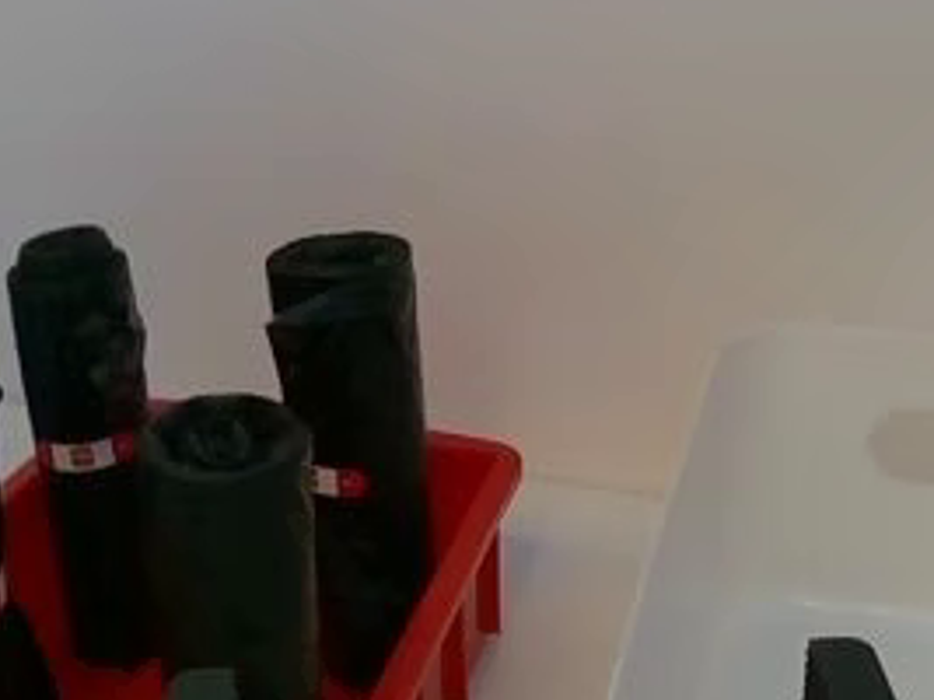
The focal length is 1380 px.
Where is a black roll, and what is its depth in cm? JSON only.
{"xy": [344, 299], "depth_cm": 42.7}
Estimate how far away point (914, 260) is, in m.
0.55
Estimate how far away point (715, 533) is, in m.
0.50
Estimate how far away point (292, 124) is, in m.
0.60
